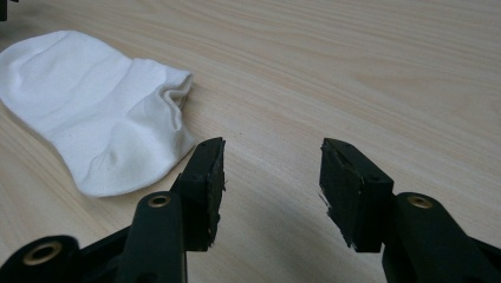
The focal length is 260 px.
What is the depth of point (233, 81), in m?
0.183
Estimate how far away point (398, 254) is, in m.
0.063
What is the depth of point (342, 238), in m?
0.116
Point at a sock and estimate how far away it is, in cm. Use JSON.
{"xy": [98, 99], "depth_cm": 17.5}
